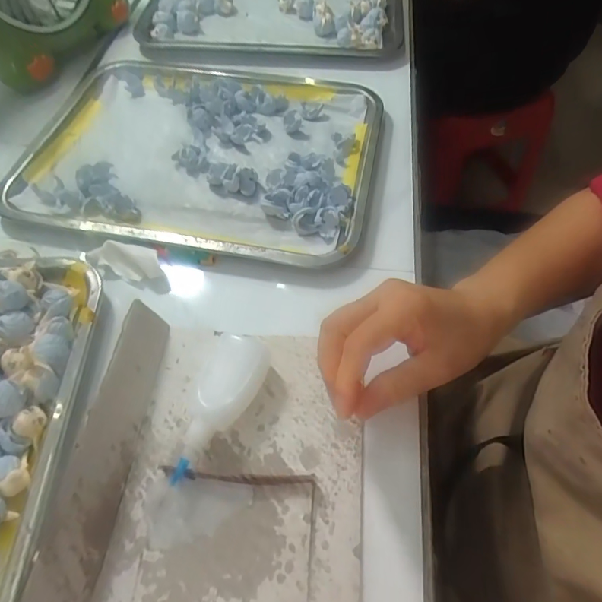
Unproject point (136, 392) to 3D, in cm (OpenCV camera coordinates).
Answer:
(-11.5, 6.3, 32.6)

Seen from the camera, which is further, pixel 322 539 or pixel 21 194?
pixel 21 194

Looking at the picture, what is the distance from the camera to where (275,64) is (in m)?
0.554

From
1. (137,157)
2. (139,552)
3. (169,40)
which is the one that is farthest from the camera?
(169,40)

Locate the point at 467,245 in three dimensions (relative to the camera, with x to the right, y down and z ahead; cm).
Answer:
(32.8, -11.1, 87.7)

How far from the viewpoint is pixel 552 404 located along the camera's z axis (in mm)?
253

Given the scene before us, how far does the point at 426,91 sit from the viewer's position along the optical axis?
3.494 feet

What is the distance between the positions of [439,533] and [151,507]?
0.913ft

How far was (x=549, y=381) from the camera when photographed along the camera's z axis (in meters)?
0.282

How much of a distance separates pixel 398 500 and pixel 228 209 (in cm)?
28.7

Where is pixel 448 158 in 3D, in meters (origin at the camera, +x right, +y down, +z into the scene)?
(0.358, -0.348, 1.071)

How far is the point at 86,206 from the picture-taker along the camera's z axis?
42.8 cm

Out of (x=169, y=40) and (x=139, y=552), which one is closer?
(x=139, y=552)

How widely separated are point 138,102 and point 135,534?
0.467 m

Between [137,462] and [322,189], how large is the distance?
10.77 inches

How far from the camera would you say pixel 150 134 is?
1.631 ft

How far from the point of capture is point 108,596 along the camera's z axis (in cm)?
27.8

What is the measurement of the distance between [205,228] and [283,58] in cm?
27.5

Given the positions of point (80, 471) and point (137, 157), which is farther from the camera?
point (137, 157)

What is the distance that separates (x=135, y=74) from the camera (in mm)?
546

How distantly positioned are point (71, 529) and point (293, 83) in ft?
1.520

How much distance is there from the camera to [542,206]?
176.2 centimetres

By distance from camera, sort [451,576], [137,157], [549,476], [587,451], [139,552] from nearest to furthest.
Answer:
[587,451] < [549,476] < [139,552] < [451,576] < [137,157]
